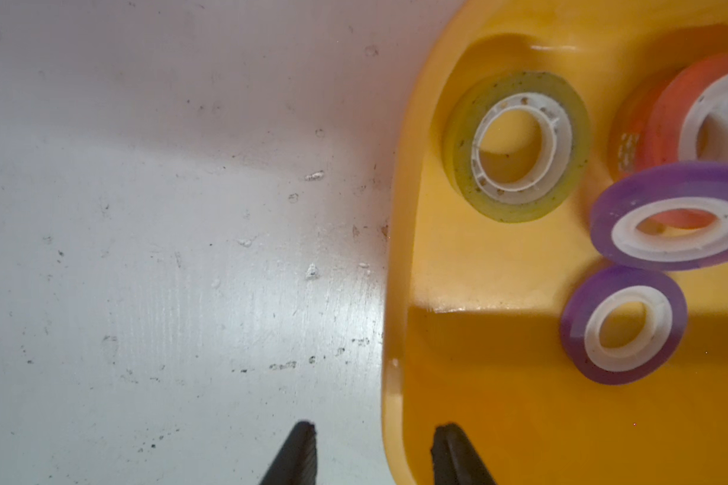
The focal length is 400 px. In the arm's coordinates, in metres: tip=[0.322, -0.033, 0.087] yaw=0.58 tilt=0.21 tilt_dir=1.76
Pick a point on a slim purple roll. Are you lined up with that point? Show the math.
Slim purple roll: at (724, 189)
Spot straight below the gripper: (356, 297)
Offset right in the picture ≈ 0.123 m
Offset up in the picture ≈ 0.049 m
Picture right, in the arm's axes = (cos(yaw), sin(yaw)) = (cos(0.58), sin(0.58)) = (0.836, 0.548)
Picture up, in the arm's axes = (-sin(yaw), cos(yaw)) = (-0.548, 0.836)
Move = offset right × picture right + offset up × picture up = 0.123 × (0.836, 0.548) + 0.049 × (-0.548, 0.836) = (0.076, 0.108) m
Goal = tip + move = (0.322, -0.033) + (0.076, 0.108) = (0.398, 0.075) m
Distance to move = √(0.076² + 0.108²) = 0.132 m
Lined up (within 0.02 m)? 0.132 ≥ 0.02, so no
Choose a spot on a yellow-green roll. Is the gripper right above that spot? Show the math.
Yellow-green roll: at (508, 199)
Spot straight below the gripper: (356, 297)
Offset right in the picture ≈ 0.055 m
Offset up in the picture ≈ 0.043 m
Picture right, in the arm's axes = (cos(yaw), sin(yaw)) = (cos(0.58), sin(0.58)) = (0.836, 0.548)
Picture up, in the arm's axes = (-sin(yaw), cos(yaw)) = (-0.548, 0.836)
Move = offset right × picture right + offset up × picture up = 0.055 × (0.836, 0.548) + 0.043 × (-0.548, 0.836) = (0.022, 0.066) m
Goal = tip + move = (0.322, -0.033) + (0.022, 0.066) = (0.344, 0.033) m
Distance to move = √(0.022² + 0.066²) = 0.070 m
Lined up (within 0.02 m)? 0.070 ≥ 0.02, so no
